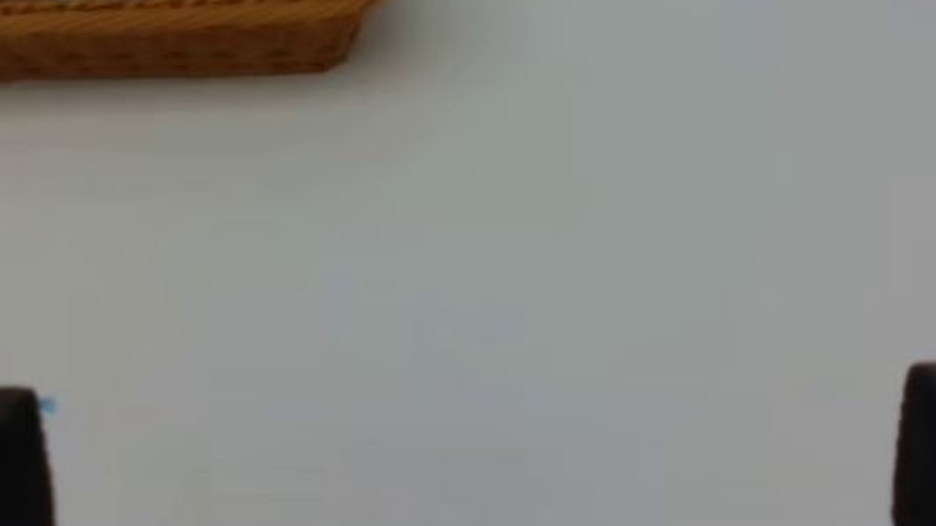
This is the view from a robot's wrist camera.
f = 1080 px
Question: What's the distance from my viewpoint to the orange-tan basket at x=286, y=16?
Answer: roughly 18.7 inches

Question: Estimate the left/right move needed to align the gripper with the orange-tan basket at x=286, y=16.
Answer: 2.4 inches left

